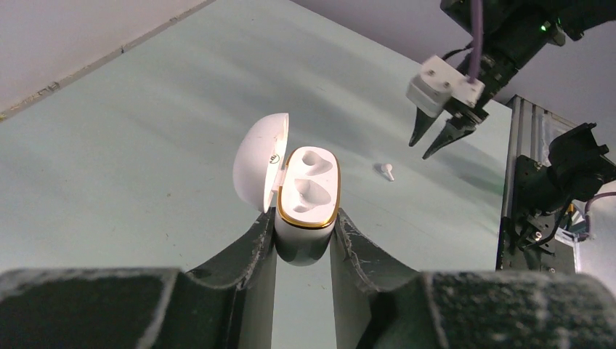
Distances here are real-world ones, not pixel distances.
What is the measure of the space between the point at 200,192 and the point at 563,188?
21.14 inches

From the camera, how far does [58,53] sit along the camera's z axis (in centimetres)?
47.2

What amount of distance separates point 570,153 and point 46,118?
0.756m

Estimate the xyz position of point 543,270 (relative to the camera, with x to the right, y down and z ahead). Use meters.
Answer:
(0.357, 0.146, 0.472)

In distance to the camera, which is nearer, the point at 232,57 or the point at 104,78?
the point at 104,78

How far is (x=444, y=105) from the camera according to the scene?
31.2 centimetres

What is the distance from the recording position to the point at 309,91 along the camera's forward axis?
59.1 cm

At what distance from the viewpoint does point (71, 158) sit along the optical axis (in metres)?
0.413

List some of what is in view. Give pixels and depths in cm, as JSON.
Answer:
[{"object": "open charging case", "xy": [304, 243], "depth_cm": 11.0}]

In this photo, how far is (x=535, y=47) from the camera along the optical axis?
1.103 feet

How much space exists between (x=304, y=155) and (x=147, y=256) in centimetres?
31.3

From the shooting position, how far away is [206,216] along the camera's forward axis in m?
0.408

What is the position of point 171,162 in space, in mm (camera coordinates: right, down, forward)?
(-196, -17, 441)

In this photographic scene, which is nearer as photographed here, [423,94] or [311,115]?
[423,94]

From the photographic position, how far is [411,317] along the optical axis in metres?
0.040

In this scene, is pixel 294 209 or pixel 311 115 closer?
pixel 294 209

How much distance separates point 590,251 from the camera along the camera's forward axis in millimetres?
518

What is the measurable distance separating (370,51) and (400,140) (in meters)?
0.263
